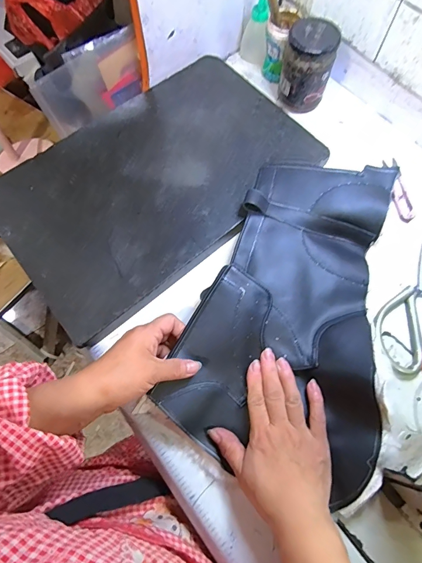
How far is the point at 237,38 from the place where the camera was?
0.558m

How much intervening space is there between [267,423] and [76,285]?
0.831ft

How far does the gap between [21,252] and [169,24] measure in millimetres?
350

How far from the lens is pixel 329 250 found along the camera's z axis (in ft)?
1.390

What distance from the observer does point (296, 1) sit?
21.58 inches

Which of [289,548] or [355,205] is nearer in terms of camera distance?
[289,548]

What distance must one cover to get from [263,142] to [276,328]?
253 mm

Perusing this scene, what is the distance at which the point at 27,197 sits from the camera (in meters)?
0.453

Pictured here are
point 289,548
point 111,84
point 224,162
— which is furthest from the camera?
point 111,84

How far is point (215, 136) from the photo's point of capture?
0.479m

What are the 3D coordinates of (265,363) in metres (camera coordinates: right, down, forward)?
(0.057, 0.085, 0.372)

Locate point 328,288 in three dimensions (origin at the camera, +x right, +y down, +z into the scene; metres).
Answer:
(0.134, 0.008, 0.407)

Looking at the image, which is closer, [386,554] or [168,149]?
[386,554]

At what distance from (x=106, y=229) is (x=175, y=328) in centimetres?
15.2

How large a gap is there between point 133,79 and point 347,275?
410 millimetres

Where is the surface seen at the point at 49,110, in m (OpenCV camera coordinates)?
(-0.220, -0.232, 0.486)

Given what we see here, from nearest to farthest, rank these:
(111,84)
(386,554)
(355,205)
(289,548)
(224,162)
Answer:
(289,548) < (386,554) < (355,205) < (224,162) < (111,84)

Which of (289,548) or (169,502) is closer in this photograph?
(289,548)

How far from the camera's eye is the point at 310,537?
0.288 m

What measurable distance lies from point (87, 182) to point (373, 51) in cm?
43.3

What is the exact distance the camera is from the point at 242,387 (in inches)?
14.78

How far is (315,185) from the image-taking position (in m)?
0.432

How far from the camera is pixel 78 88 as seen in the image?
49.1 centimetres
